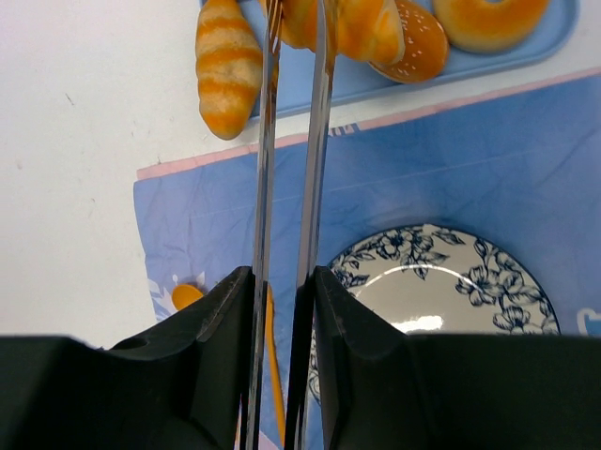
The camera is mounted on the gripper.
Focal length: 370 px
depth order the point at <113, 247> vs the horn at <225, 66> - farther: The point at <113, 247>.
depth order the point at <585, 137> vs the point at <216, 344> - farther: The point at <585, 137>.
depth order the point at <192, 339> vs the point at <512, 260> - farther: The point at <512, 260>.
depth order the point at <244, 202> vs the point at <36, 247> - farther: The point at <36, 247>.
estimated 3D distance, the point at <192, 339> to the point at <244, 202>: 29.5cm.
